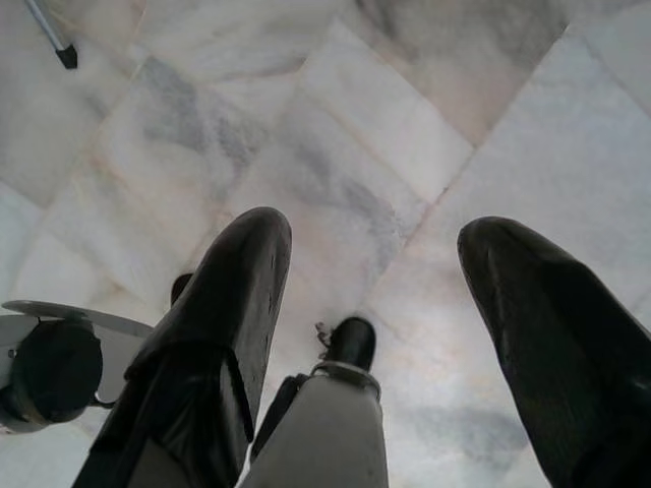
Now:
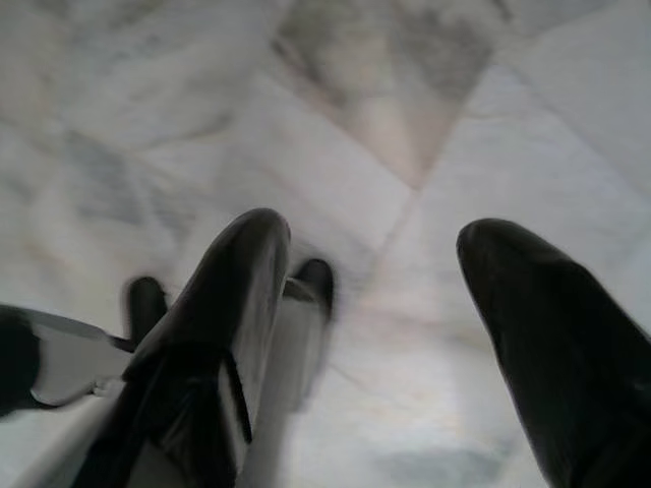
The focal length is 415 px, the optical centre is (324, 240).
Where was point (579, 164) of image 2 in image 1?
[641, 141]
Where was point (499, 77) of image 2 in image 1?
[571, 50]
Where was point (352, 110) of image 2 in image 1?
[422, 65]
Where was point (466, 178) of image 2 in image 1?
[526, 142]
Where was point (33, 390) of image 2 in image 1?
moved
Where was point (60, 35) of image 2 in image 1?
out of view
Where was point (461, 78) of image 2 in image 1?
[532, 47]
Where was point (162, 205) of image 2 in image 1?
[226, 135]
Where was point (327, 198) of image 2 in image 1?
[387, 146]
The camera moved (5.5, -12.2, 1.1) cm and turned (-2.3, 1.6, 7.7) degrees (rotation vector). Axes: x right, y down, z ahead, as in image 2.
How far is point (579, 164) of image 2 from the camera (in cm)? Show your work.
In image 1: (641, 141)
Lens distortion: small
Corrected for the turn = (641, 141) rotated by (2.3, -1.6, -7.7) degrees = (610, 85)
Parallax in y = 85 - 164 = -79 px
Pixels from centre = 85 - 240 = -155 px
Depth = (focal length · move down - pixels from centre · move ahead) / parallax = (415 · (-12.2) - (-155) · 1.1) / (-79) = (-5063 - (-170.5)) / (-79) = -4892.5 / (-79) = 61.9 cm
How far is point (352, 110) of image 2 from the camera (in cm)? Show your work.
In image 1: (422, 65)
Lens distortion: small
Corrected for the turn = (422, 65) rotated by (2.3, -1.6, -7.7) degrees = (386, 35)
Parallax in y = 35 - 110 = -75 px
Pixels from centre = 35 - 240 = -205 px
Depth = (focal length · move down - pixels from centre · move ahead) / parallax = (415 · (-12.2) - (-205) · 1.1) / (-75) = (-5063 - (-225.5)) / (-75) = -4837.5 / (-75) = 64.5 cm
